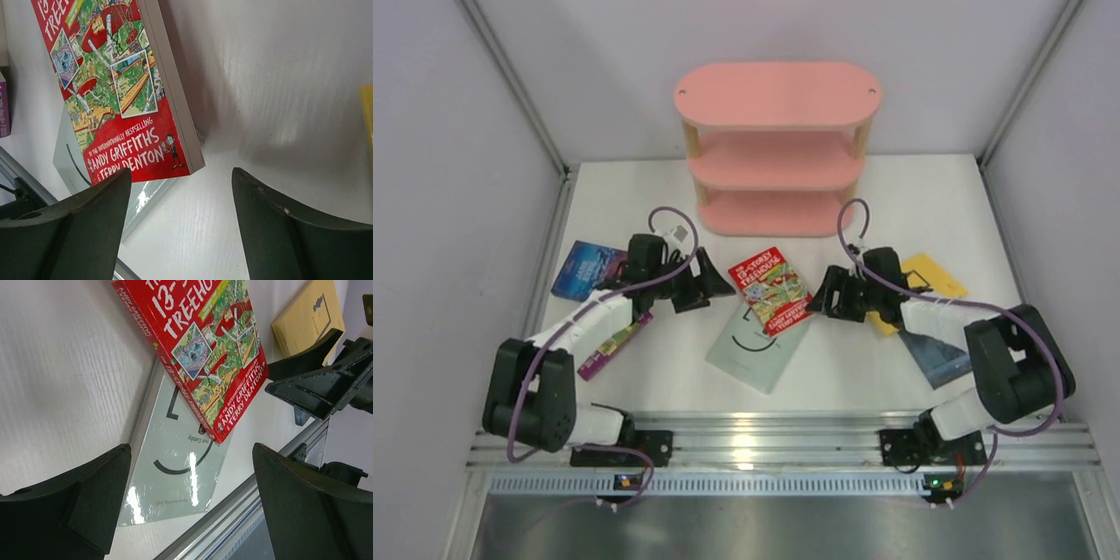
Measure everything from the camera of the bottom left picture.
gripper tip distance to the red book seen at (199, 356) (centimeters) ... 10.7
